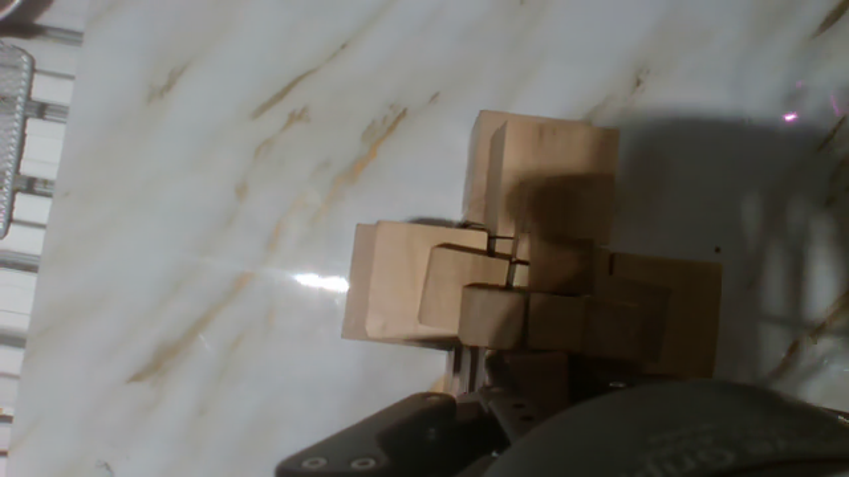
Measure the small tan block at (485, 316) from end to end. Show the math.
Actual span ≈ 2.2 cm
Edge pixels: (460, 314), (523, 321)
Span in pixels = √((523 − 460)² + (321 − 314)²) = 63 px
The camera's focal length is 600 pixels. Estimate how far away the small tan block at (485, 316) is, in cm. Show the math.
Depth = focal length × actual span ÷ span in pixels = 600 × 2.2 ÷ 63 = 21.0 cm
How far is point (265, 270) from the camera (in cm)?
35.9
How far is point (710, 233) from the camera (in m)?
0.37
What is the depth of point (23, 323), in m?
0.35
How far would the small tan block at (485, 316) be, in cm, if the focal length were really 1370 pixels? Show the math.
Depth = focal length × actual span ÷ span in pixels = 1370 × 2.2 ÷ 63 = 47.8 cm
